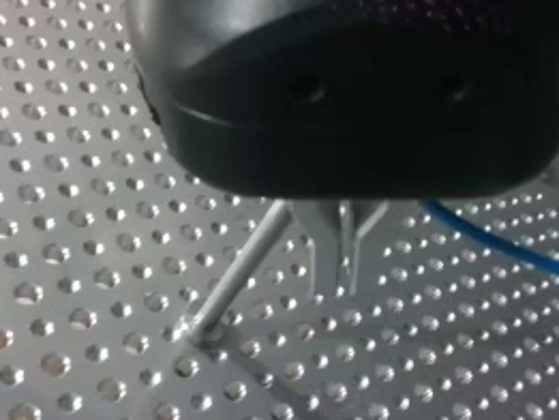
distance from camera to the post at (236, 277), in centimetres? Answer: 22
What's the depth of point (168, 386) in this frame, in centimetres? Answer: 23
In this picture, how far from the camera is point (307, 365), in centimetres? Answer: 26
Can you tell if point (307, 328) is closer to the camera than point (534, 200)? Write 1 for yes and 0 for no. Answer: 1
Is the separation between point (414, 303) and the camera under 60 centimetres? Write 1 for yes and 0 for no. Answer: 1
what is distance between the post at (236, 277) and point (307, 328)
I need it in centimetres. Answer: 6
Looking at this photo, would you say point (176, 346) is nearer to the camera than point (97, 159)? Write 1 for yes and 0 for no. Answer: 1
